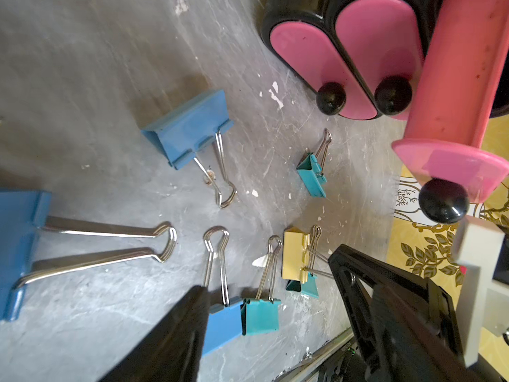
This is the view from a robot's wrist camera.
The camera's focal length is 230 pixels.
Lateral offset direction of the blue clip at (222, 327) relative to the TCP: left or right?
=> Left
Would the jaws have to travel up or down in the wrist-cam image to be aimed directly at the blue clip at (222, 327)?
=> Down
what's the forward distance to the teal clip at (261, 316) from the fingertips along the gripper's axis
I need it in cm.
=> About 7.0 centimetres
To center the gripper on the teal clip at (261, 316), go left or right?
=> Left
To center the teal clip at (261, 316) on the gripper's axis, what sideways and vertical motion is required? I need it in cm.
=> Left 2.3 centimetres, down 12.2 centimetres
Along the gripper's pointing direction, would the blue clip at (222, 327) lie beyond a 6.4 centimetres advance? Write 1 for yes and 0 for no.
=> 0
